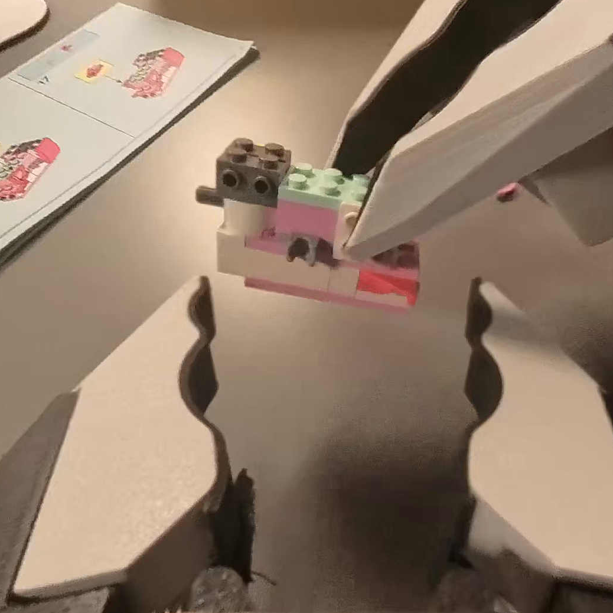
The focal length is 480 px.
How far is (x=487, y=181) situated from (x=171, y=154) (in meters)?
0.20

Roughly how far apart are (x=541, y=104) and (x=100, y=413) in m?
0.10

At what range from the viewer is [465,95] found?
0.10m

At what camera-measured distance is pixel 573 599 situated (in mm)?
55

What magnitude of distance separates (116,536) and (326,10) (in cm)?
33.5

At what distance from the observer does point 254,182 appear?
4.72 inches

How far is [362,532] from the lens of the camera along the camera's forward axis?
146 millimetres

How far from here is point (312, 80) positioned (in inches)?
10.88

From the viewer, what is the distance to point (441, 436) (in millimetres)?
158

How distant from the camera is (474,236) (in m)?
0.20

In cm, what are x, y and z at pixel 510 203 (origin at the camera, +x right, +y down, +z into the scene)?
(9.3, -4.6, 20.8)

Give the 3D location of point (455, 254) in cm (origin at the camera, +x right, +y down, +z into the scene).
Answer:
(6.4, -2.2, 19.8)

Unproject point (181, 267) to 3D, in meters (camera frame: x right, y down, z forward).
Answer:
(-0.053, -0.016, 0.215)

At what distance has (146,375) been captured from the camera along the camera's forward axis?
0.10m

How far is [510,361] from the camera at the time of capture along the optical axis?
94 mm
